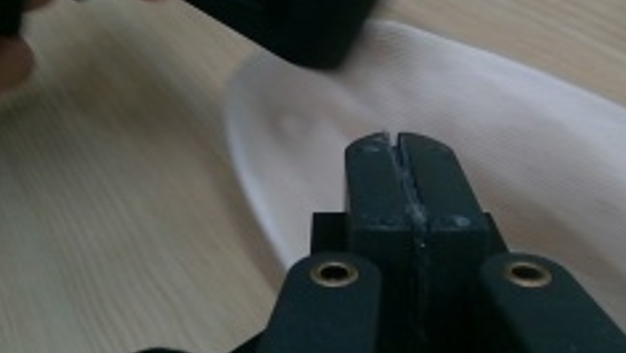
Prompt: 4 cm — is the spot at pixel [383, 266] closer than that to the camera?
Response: No

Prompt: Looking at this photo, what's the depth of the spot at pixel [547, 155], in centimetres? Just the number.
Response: 13.1

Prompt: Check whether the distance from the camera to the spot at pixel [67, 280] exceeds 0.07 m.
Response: Yes

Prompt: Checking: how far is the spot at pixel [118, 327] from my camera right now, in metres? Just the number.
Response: 0.146

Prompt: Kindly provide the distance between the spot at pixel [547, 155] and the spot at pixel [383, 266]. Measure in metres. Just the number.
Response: 0.073

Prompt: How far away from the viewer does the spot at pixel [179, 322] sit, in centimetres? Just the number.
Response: 14.3

